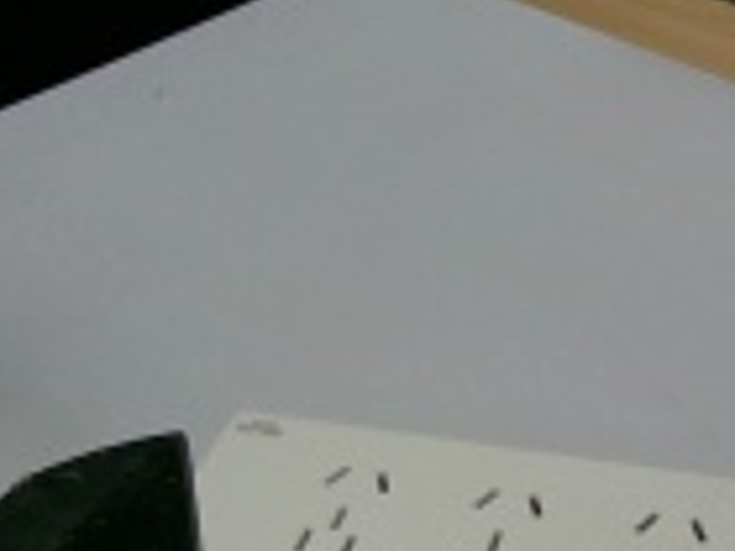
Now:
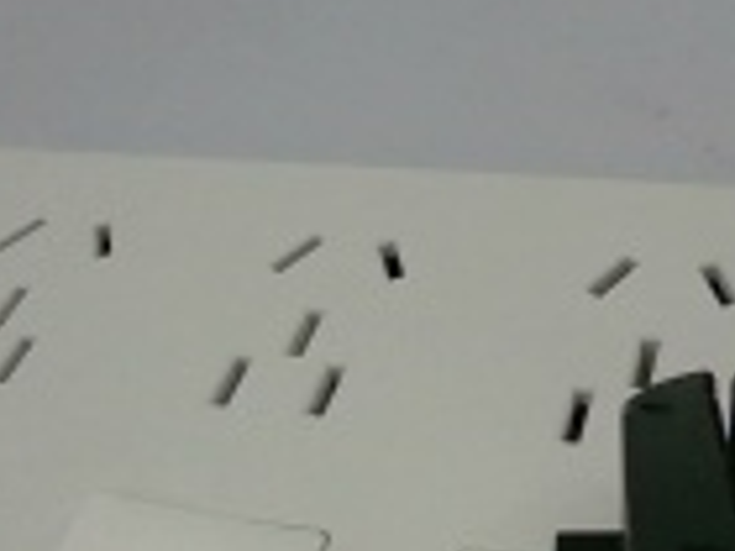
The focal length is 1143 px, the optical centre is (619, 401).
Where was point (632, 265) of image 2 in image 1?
[657, 516]
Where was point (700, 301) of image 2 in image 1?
[689, 538]
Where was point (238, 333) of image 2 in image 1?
[460, 541]
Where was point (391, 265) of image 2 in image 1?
[535, 508]
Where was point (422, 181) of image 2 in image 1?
[549, 460]
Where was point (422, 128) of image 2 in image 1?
[536, 404]
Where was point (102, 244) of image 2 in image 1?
[382, 484]
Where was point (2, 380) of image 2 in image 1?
out of view
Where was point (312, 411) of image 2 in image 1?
out of view
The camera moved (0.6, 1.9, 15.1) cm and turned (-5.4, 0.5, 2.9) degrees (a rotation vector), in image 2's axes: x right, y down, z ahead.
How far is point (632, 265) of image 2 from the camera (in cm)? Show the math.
In image 1: (657, 516)
Lens distortion: small
Corrected for the turn = (657, 516) rotated by (5.4, -0.5, -2.9) degrees = (650, 406)
Shift in y = 406 - 265 = 141 px
Pixels from centre = 406 - 401 = 5 px
Depth = (focal length · move down - pixels from centre · move ahead) / shift = (1143 · 1.9 - 5 · 15.1) / 141 = (2171.7 - 75.5) / 141 = 2096.2 / 141 = 14.9 cm
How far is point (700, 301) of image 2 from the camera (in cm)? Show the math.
In image 1: (689, 538)
Lens distortion: small
Corrected for the turn = (689, 538) rotated by (5.4, -0.5, -2.9) degrees = (683, 426)
Shift in y = 426 - 301 = 125 px
Pixels from centre = 426 - 401 = 25 px
Depth = (focal length · move down - pixels from centre · move ahead) / shift = (1143 · 1.9 - 25 · 15.1) / 125 = (2171.7 - 377.5) / 125 = 1794.2 / 125 = 14.4 cm
